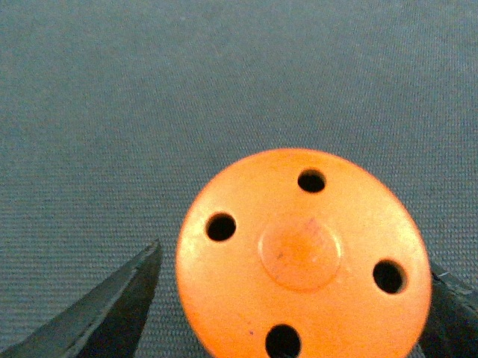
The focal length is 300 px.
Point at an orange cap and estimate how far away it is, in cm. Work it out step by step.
Pixel: (302, 257)
Edges: (176, 253), (426, 253)
Size in pixels = 426 - 176 = 250 px
Real size ≈ 6.0 cm
Depth = focal length · real size / size in pixels = 300 · 6.0 / 250 = 7.2 cm
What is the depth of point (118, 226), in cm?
14.3
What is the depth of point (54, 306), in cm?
12.7
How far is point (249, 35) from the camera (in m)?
0.219
